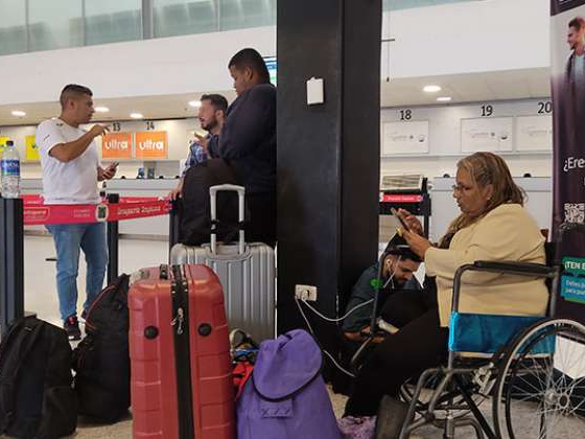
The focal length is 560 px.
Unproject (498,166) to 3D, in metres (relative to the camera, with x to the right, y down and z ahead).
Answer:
(0.69, -0.18, 1.89)

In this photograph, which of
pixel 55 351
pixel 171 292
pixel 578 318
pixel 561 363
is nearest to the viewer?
pixel 171 292

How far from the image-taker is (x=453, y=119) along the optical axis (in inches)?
381

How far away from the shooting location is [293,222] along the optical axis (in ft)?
8.63

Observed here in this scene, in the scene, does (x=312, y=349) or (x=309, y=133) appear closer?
(x=312, y=349)

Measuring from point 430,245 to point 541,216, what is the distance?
6.50 m

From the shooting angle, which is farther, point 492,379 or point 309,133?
point 309,133

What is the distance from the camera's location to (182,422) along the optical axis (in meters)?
1.66

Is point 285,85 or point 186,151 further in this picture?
point 186,151

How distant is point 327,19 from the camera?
2496mm

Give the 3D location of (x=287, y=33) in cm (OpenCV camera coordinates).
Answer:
(-2, -86, 261)

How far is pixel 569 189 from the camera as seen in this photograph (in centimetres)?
244

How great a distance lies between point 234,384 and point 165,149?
10419 mm

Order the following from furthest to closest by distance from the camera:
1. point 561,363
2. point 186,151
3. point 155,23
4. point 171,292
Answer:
point 186,151
point 155,23
point 561,363
point 171,292

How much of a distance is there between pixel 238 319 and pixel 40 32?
9889 millimetres

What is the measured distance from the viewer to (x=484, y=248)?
5.77 ft

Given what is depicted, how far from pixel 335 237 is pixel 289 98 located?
682 mm

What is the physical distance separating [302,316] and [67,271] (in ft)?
4.67

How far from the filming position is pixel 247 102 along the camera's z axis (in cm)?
269

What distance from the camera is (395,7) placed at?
790 centimetres

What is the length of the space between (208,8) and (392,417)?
850 centimetres

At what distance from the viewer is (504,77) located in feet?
24.7

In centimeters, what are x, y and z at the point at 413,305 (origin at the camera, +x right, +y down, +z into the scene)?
(48, 34, 224)
